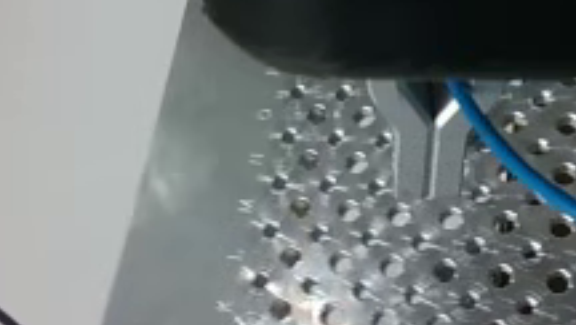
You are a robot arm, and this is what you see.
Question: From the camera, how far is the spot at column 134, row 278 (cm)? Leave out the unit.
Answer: 33.4

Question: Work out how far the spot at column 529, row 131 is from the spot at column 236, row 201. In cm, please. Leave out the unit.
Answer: 11.9

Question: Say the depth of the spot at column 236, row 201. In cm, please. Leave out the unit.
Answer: 33.0

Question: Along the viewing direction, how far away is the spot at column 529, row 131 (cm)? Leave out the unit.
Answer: 30.0

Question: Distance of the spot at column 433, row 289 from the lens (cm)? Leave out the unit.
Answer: 29.2

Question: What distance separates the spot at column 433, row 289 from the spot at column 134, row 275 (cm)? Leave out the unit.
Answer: 12.1

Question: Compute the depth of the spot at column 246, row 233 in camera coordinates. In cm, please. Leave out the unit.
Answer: 32.4

